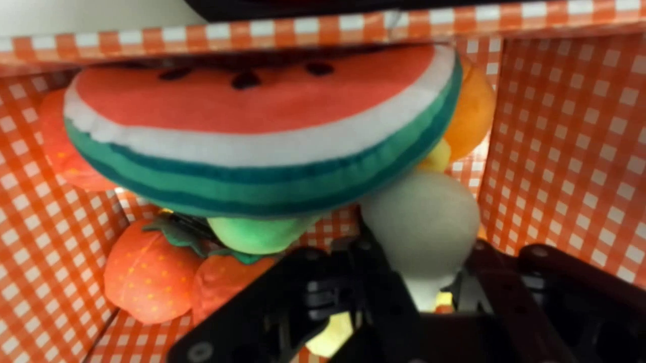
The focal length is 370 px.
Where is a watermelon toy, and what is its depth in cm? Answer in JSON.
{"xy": [270, 142], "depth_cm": 10.0}
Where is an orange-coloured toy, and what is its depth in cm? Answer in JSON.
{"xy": [151, 267], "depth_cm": 18.9}
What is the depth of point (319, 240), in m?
0.235
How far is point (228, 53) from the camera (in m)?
0.122
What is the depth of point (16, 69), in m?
0.111
